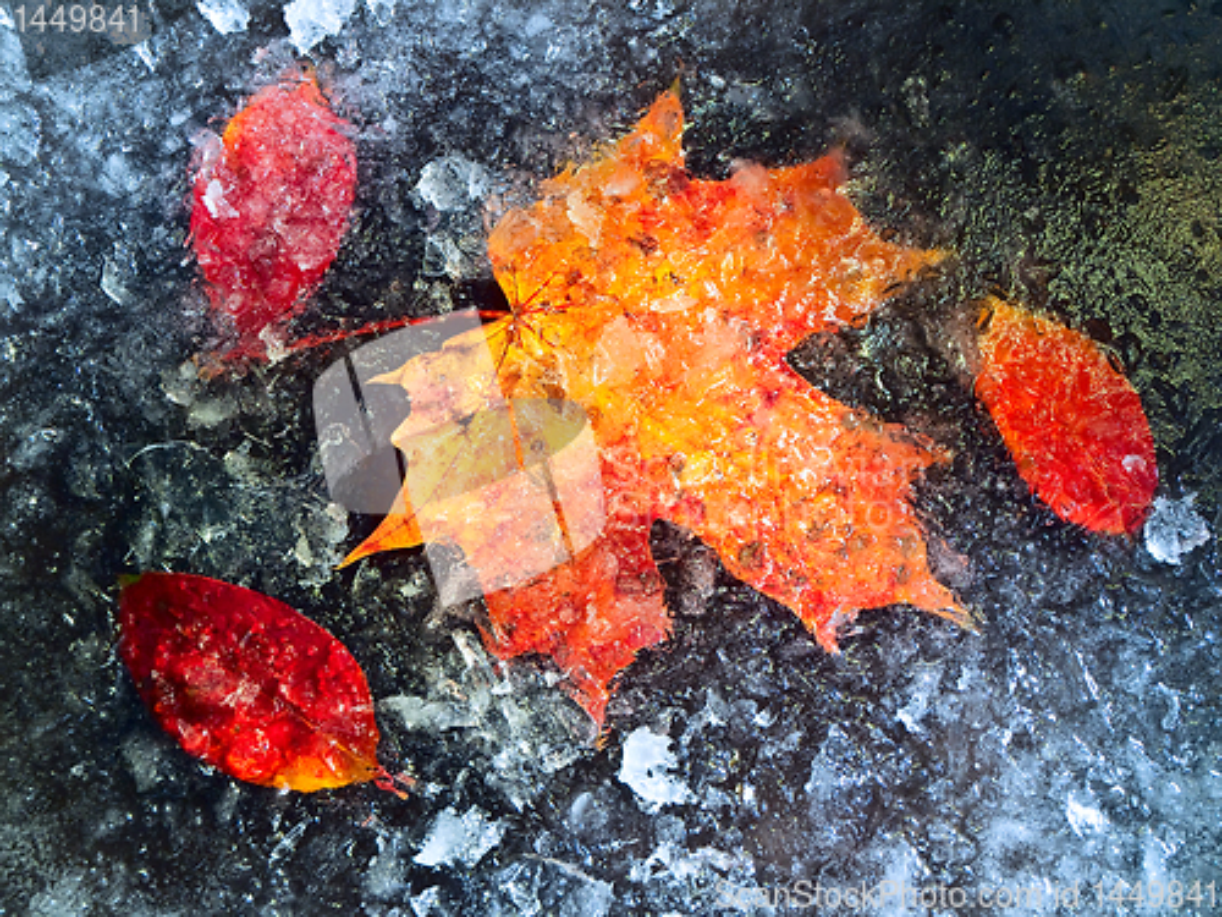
Q1. Check: the point at (397,597) nearer than 0.1 m to camera? Reply YES or NO.
A1. NO

Q2. What is the depth value of the small red leaf seen at (272,209), in m? A rough figure will do.
A2. 0.16 m

Q3. Would you say the white ice crystal seen at (651,771) lies more than 0.3 m from where the camera is? Reply YES or NO.
A3. NO

Q4. How far is the white ice crystal seen at (651,771) located from the small red leaf seen at (272,209), in m? A rough figure will do.
A4. 0.12 m

Q5. What is the distance between the camera and the orange maple leaf seen at (663,409), in m? A rough figure will do.
A5. 0.16 m

Q6. I'd like the distance from the camera to the point at (512,742). Report lengths in m. A rough figure will do.
A6. 0.16 m

Q7. Compute the depth of the ice chunk seen at (460,837) in camera coordinates. Report lengths in m. A rough figure will do.
A7. 0.16 m

